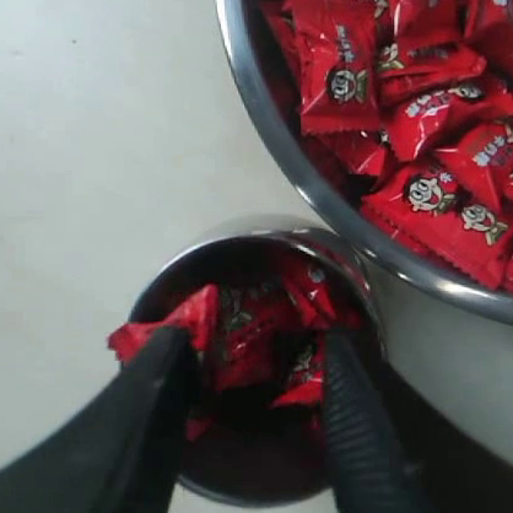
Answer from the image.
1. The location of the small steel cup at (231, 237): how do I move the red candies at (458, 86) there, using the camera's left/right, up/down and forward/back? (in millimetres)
Left 72 millimetres, then down 47 millimetres, then back 50 millimetres
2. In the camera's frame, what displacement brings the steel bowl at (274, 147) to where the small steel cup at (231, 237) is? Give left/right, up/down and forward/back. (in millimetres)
Left 12 millimetres, then down 26 millimetres, then back 39 millimetres
